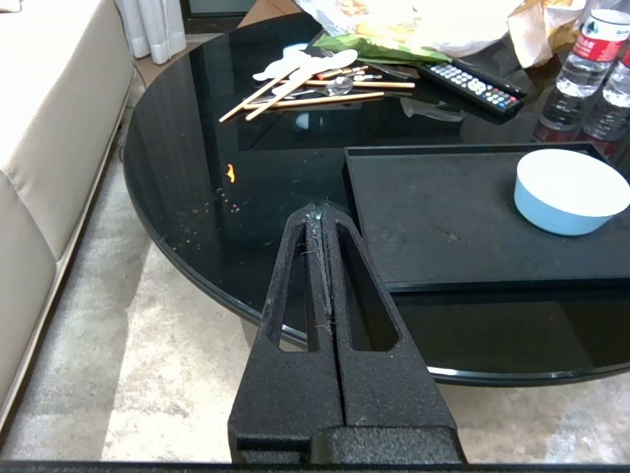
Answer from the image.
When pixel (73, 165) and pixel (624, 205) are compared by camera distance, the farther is pixel (73, 165).
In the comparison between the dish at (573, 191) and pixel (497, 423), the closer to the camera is the dish at (573, 191).
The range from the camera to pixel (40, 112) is 751 mm.
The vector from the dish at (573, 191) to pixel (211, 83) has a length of 588 mm.
